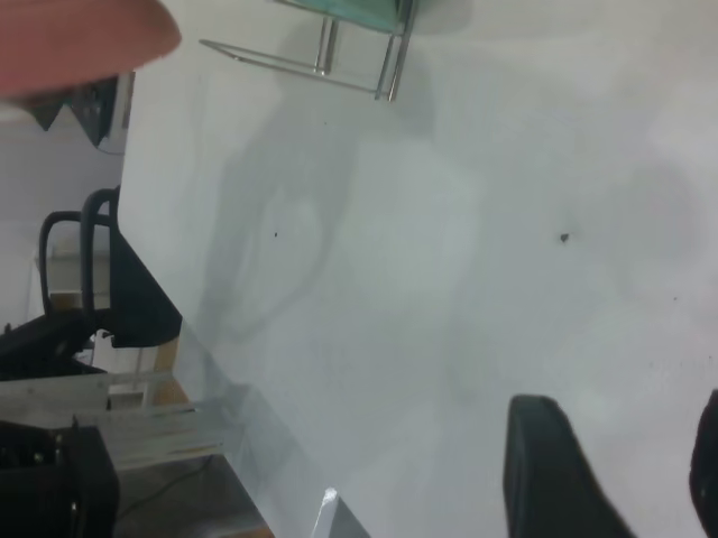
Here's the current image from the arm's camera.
The camera's distance to the surface at [686, 90] comes out to 28 centimetres.
The camera's distance to the surface at [696, 335] comes out to 27 centimetres.
The camera's distance to the surface at [450, 113] comes out to 39 centimetres.
The camera's distance to the surface at [416, 392] comes out to 41 centimetres.
The camera's distance to the surface at [705, 268] comes out to 27 centimetres.
